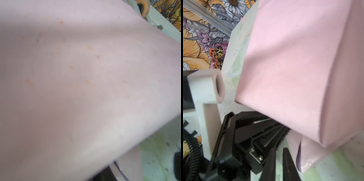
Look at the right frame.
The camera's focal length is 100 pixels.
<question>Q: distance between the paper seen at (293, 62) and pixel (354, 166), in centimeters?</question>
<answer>Roughly 10.9 centimeters.</answer>
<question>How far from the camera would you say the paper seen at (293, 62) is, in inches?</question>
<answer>The camera is 2.9 inches from the paper seen at (293, 62).</answer>
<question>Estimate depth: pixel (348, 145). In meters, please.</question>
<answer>The depth is 0.097 meters.</answer>
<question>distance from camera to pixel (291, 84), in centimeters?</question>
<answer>Estimated at 6.8 centimeters.</answer>
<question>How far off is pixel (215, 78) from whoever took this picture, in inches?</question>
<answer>4.1 inches.</answer>
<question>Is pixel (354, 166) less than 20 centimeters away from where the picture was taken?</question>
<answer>Yep.</answer>
